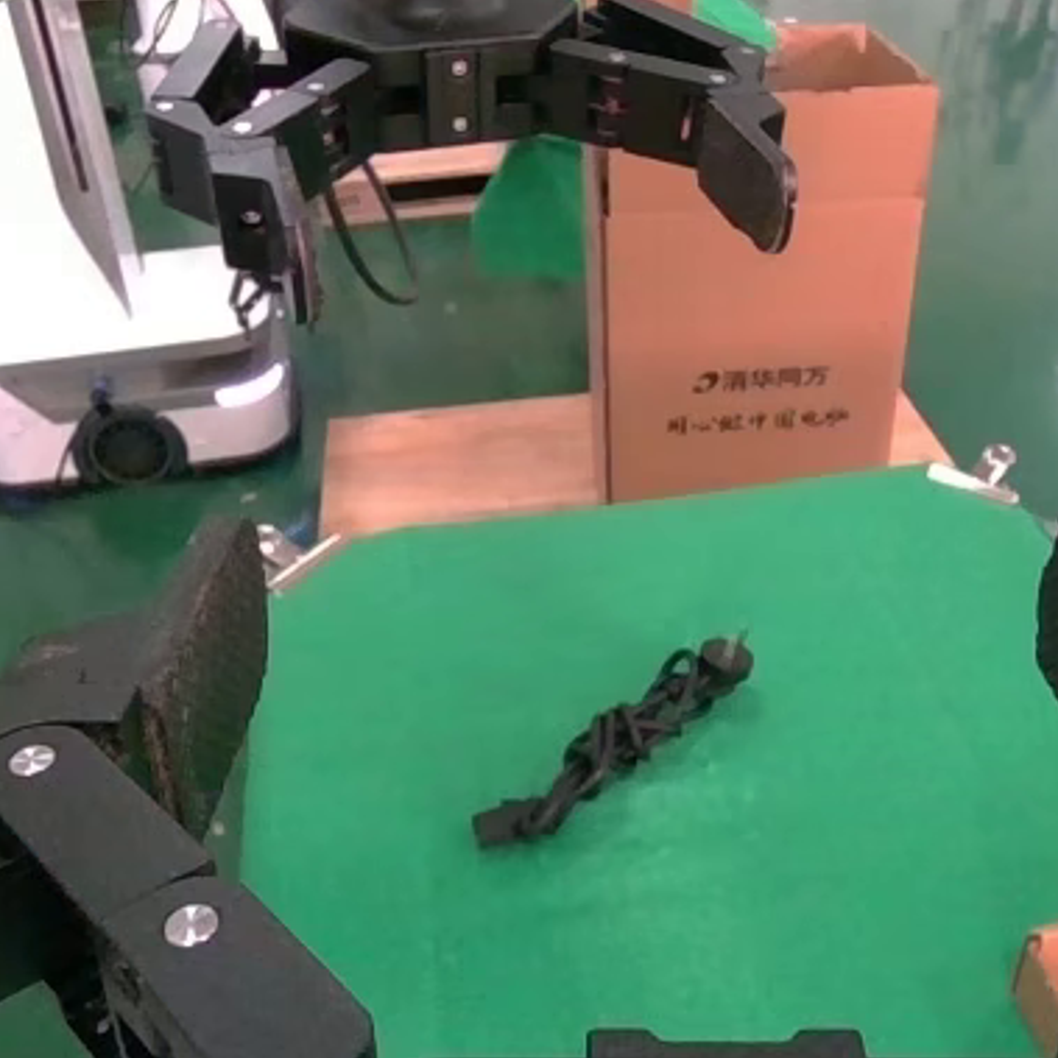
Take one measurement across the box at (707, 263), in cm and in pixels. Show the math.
Actual size: about 39.4 cm
Edges: (590, 263), (914, 263)
Size in pixels = 914 - 590 = 324 px
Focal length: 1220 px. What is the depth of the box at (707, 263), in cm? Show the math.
Distance = focal length * actual size / size in pixels = 1220 * 39.4 / 324 = 148.4 cm
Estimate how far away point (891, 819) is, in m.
0.699
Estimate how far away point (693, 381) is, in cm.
158.4
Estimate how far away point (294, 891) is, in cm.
67.8
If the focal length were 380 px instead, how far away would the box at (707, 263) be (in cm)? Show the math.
Distance = focal length * actual size / size in pixels = 380 * 39.4 / 324 = 46.2 cm
